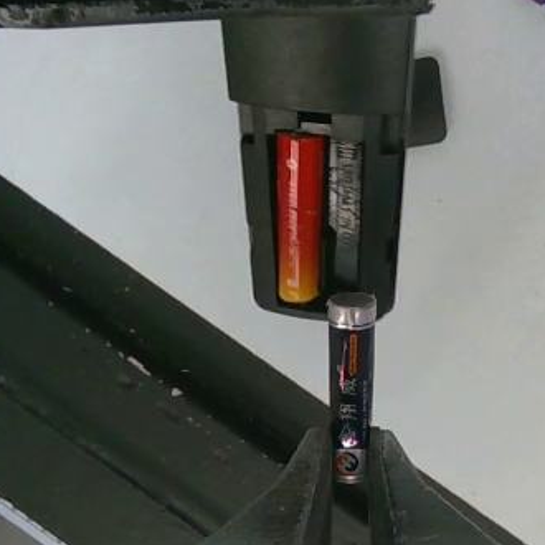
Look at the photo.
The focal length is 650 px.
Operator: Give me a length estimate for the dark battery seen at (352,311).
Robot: 1.7 inches
